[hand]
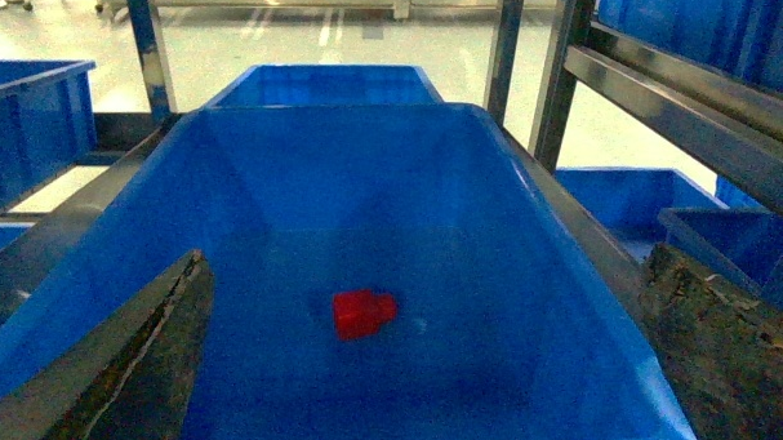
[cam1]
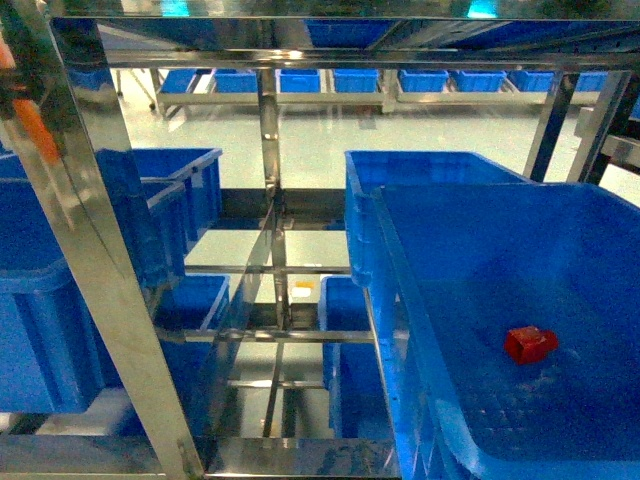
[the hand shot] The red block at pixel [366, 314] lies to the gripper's left.
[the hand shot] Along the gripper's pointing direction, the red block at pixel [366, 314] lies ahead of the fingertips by 10.7 inches.
